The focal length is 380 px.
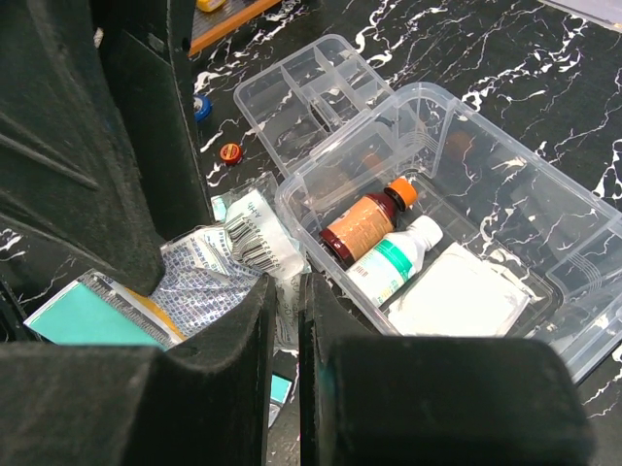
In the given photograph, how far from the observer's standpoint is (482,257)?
36.6 cm

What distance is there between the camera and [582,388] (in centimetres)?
3.1

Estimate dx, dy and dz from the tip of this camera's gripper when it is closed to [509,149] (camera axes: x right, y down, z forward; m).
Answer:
(0.150, -0.080, 0.123)

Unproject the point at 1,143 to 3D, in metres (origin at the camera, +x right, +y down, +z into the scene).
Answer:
(-0.087, -0.026, 0.106)

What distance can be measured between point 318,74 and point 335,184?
8.49 inches

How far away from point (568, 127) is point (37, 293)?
2.034 ft

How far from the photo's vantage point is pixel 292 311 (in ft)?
0.462

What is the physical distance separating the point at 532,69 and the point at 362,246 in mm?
300

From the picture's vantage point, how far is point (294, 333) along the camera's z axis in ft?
0.480

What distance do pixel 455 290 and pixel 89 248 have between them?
0.953ft

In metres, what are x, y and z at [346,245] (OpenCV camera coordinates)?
(0.032, 0.008, 0.350)

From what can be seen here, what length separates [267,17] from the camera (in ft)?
1.797

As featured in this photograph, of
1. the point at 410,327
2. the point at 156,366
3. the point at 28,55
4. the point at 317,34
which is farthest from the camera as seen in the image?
the point at 317,34

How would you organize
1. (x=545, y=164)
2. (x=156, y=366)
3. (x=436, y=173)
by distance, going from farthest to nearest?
1. (x=436, y=173)
2. (x=545, y=164)
3. (x=156, y=366)

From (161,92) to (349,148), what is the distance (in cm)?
19.4

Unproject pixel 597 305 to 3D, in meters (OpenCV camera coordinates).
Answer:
(0.188, 0.045, 0.249)

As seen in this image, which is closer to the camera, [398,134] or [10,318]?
[398,134]

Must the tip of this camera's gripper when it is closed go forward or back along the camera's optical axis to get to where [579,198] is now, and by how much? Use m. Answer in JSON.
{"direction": "forward", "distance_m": 0.100}

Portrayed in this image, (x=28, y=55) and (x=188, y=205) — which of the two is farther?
(x=188, y=205)

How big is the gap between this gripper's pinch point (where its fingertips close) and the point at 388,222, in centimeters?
22.4

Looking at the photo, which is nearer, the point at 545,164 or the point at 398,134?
the point at 545,164

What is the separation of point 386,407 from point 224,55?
58.4cm

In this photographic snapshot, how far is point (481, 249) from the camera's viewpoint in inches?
14.54

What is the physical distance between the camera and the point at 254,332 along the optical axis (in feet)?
0.279

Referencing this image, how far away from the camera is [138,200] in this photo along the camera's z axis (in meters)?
0.113

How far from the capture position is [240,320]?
9.3cm

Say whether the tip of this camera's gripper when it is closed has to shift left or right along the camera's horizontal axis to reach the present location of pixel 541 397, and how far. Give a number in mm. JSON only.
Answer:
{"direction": "right", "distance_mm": 27}
